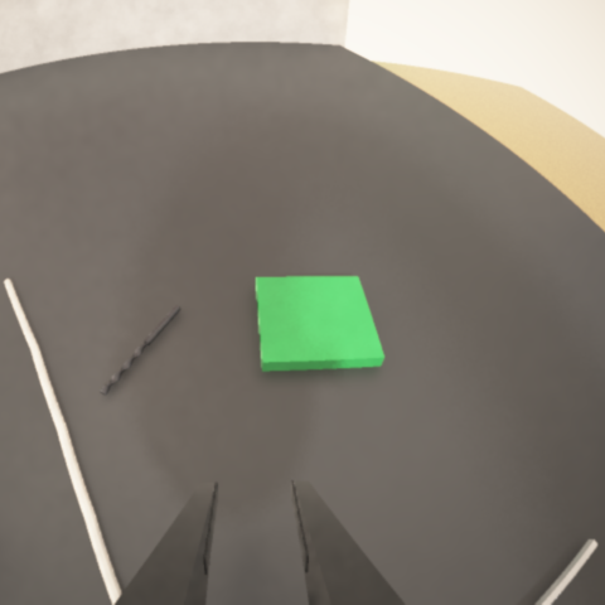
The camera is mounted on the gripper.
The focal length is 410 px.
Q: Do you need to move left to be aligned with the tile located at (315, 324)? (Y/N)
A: N
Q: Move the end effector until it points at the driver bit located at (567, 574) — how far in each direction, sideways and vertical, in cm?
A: right: 12.0 cm and down: 4.9 cm
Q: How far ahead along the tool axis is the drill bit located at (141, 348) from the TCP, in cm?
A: approx. 7.3 cm
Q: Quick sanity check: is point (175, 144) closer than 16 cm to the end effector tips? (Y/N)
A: N
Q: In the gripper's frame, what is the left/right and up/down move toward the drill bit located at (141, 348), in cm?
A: left: 5.1 cm and up: 2.9 cm
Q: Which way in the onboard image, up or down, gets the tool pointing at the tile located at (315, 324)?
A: up
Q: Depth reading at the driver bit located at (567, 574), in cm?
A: approx. 10.0 cm
